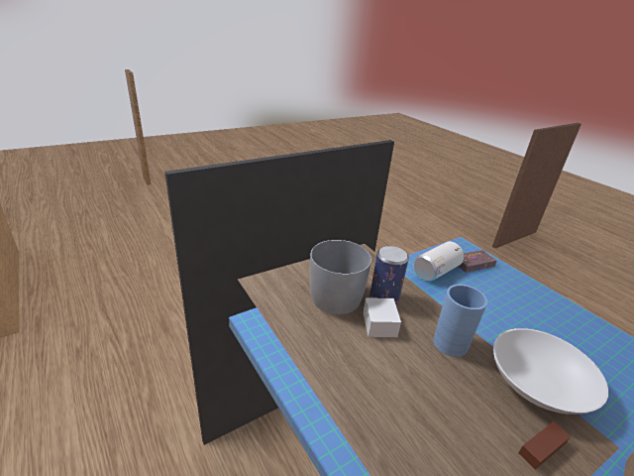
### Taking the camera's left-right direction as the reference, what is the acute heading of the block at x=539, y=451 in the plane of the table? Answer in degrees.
31°

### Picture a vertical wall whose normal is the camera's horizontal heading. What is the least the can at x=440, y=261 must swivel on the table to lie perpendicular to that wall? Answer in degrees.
48°

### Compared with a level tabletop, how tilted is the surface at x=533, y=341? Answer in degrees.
52°

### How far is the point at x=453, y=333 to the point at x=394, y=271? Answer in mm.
161 mm

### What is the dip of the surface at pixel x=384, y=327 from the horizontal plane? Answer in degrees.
90°

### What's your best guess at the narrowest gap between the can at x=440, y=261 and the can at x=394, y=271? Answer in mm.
97 mm

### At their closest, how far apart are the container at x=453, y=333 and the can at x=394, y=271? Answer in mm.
101 mm

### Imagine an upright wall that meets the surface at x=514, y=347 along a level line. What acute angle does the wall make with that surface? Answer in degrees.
48°

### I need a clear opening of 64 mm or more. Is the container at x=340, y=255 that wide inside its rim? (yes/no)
yes

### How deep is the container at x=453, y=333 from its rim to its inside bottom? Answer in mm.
113 mm

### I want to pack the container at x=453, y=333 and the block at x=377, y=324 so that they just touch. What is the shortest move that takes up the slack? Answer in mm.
70 mm

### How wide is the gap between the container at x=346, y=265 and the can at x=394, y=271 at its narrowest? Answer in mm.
13 mm

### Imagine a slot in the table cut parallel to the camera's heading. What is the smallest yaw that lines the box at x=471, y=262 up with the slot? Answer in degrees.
66°

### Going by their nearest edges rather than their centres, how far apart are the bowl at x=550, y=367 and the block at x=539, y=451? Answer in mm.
15 mm

